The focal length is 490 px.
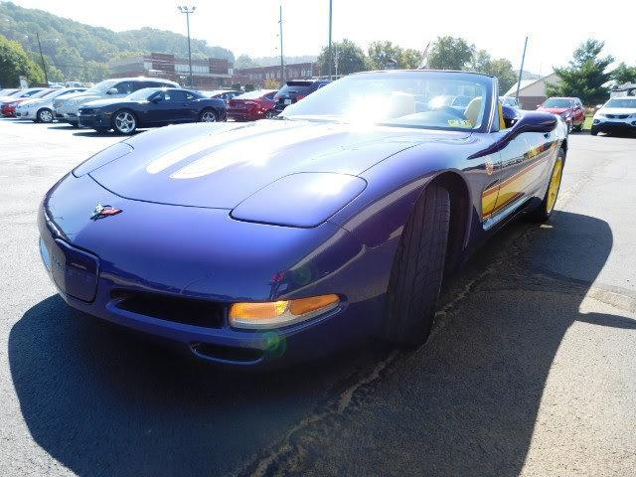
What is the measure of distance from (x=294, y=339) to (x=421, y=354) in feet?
2.62

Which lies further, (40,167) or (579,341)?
(40,167)

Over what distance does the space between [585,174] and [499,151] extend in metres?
5.82

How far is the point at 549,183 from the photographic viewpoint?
13.5 ft

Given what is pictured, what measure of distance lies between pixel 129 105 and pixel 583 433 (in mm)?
12548

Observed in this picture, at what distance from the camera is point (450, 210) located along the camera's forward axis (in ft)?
7.34

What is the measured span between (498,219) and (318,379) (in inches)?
61.0

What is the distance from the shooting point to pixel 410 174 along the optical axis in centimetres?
180

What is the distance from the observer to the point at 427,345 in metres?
2.14

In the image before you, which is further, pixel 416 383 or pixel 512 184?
pixel 512 184

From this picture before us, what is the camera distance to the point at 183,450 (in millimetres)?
1466

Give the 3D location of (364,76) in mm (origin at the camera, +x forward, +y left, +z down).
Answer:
(3436, -327, -1151)

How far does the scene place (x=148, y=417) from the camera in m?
1.60

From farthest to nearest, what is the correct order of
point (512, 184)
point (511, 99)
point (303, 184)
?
1. point (511, 99)
2. point (512, 184)
3. point (303, 184)

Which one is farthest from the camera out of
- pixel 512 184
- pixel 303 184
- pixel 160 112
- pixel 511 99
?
pixel 511 99

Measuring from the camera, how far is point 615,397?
184cm

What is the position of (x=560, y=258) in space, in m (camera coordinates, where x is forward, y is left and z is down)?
(3.41, -1.71, 0.14)

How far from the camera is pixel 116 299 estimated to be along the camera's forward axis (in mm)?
1536

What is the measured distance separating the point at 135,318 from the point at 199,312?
0.20 metres

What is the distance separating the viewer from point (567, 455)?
1.53 metres

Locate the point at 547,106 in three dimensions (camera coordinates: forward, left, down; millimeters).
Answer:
(19156, -9045, -5199)

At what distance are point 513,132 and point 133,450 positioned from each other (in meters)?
2.48

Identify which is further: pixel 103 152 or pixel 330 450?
pixel 103 152
